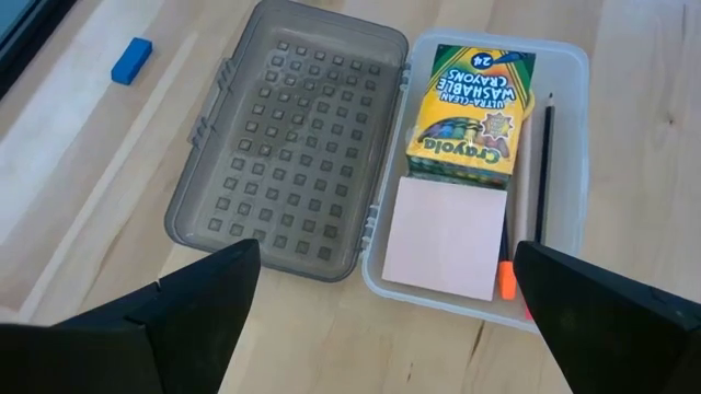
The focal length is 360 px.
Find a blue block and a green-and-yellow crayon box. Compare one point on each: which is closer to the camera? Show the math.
Blue block: pixel (125, 70), depth ≈ 34.1 cm
Green-and-yellow crayon box: pixel (478, 97), depth ≈ 25.2 cm
Compare the depths: 25.2 < 34.1
Closer: green-and-yellow crayon box
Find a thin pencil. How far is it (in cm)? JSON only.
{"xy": [543, 181], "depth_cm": 26.8}
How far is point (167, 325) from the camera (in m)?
0.064
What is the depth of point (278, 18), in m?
0.339
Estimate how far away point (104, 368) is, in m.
0.051
